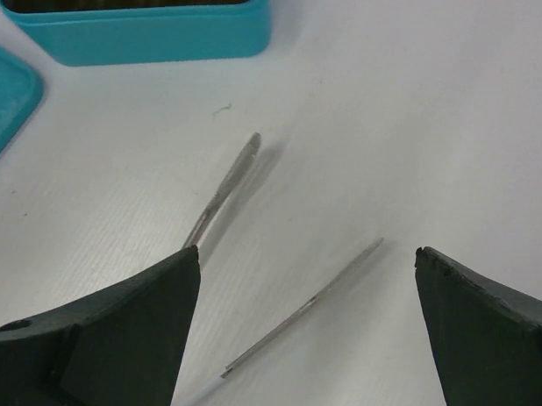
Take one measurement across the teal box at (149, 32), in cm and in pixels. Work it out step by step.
True span ≈ 17.2 cm
Edge pixels: (25, 32), (270, 32)
Apparent span = 270 − 25 = 245 px
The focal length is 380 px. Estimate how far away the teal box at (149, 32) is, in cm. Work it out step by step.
Depth = focal length × true span ÷ apparent span = 380 × 17.2 ÷ 245 = 26.7 cm
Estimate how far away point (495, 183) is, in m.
0.312
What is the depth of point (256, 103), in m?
0.310
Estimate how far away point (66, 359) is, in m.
0.068
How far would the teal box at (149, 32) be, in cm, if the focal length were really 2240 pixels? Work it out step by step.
Depth = focal length × true span ÷ apparent span = 2240 × 17.2 ÷ 245 = 157.3 cm
